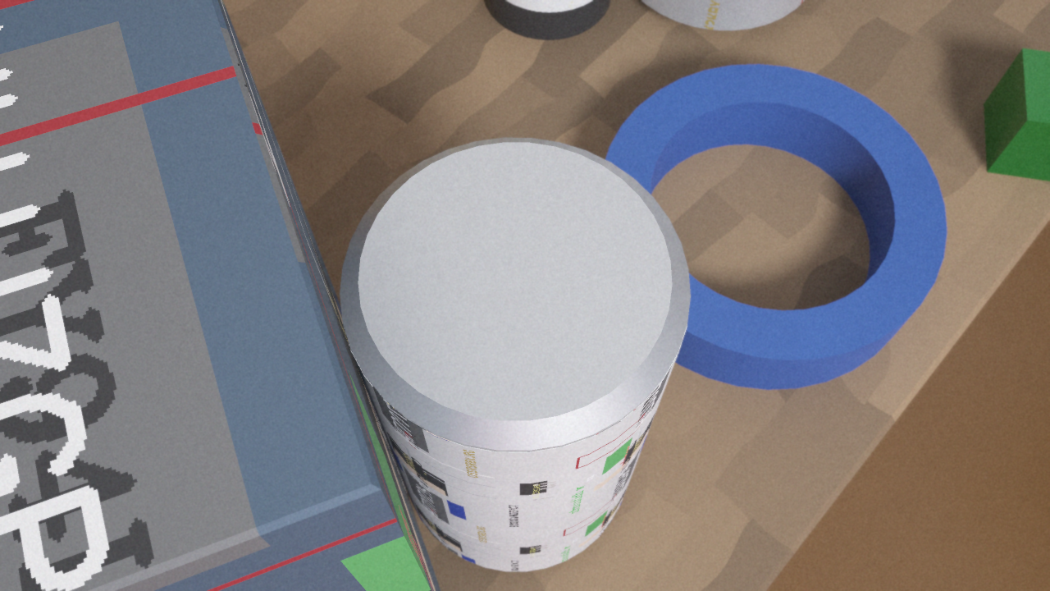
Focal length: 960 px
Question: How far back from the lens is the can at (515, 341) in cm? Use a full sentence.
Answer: The z-distance from the camera to the can at (515, 341) is 17.2 cm.

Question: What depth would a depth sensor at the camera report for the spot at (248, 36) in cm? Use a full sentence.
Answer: In this image, the depth of the spot at (248, 36) is roughly 35.9 cm.

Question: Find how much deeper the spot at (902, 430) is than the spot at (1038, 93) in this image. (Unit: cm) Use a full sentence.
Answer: The depth gap between the spot at (1038, 93) and the farther spot at (902, 430) is 69.3 cm.

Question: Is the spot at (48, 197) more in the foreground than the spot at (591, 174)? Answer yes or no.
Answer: yes

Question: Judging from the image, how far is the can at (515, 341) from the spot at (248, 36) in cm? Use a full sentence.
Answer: The vector from the can at (515, 341) to the spot at (248, 36) has a length of 23.7 cm.

